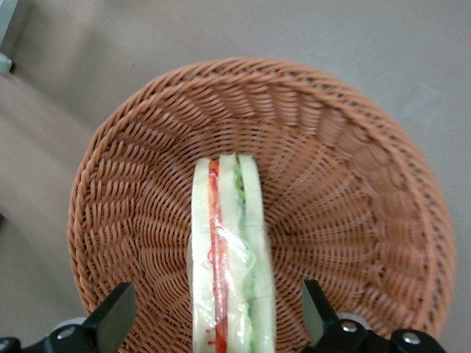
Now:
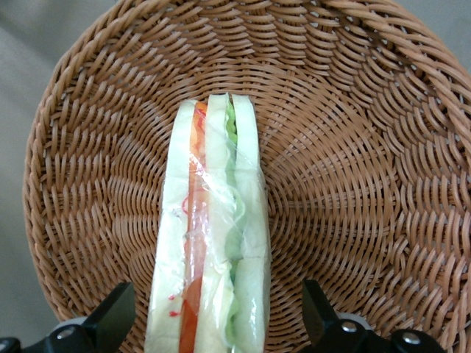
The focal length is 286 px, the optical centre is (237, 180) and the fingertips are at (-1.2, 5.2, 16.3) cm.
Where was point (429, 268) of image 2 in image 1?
[398, 287]
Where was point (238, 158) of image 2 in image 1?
[247, 214]
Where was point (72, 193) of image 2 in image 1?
[106, 233]
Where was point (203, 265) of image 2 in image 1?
[228, 305]
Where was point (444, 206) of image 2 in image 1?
[407, 241]
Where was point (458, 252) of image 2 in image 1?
[417, 278]
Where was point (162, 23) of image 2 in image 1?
[180, 100]
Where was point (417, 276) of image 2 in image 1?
[389, 294]
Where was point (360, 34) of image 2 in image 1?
[339, 114]
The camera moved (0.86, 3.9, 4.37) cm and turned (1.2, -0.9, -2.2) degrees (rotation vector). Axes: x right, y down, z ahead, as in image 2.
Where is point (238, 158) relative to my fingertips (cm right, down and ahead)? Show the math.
Same point in image 1: (247, 214)
Lens distortion: small
With the camera's turn undone = (247, 214) rotated by (-1.2, 0.9, 2.2) degrees = (250, 221)
Parallax in y = 221 - 158 = 63 px
Pixels from centre = 221 - 180 = 41 px
Depth = (focal length × move down - pixels from centre × move ahead) / parallax = (286 × 3.9 - 41 × 4.37) / 63 = (1115.4 - 179.17) / 63 = 936.23 / 63 = 14.9 cm
Right of the camera = (x - centre x) × depth / focal length = (238 - 237) × 14.9 / 286 = 0.1 cm
Down from the camera = (y - centre y) × depth / focal length = (158 - 180) × 14.9 / 286 = -1.1 cm
From the fingertips = (right, down, depth) - fingertips = (0.1, -1.1, 14.9) - (-1.2, 5.2, 16.3) = (1.3, -6.3, -1.4) cm
Between the fingers? no
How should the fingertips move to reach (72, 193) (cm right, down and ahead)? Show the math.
Same point in image 1: (106, 233)
Lens distortion: small
With the camera's turn undone = (106, 233) rotated by (-1.2, 0.9, 2.2) degrees = (109, 234)
Parallax in y = 234 - 193 = 41 px
Pixels from centre = 234 - 180 = 54 px
Depth = (focal length × move down - pixels from centre × move ahead) / parallax = (286 × 3.9 - 54 × 4.37) / 41 = (1115.4 - 235.98) / 41 = 879.42 / 41 = 21.4 cm
Right of the camera = (x - centre x) × depth / focal length = (72 - 237) × 21.4 / 286 = -12.3 cm
Down from the camera = (y - centre y) × depth / focal length = (193 - 180) × 21.4 / 286 = 1.0 cm
From the fingertips = (right, down, depth) - fingertips = (-12.3, 1.0, 21.4) - (-1.2, 5.2, 16.3) = (-11.1, -4.2, 5.1) cm
Between the fingers? no
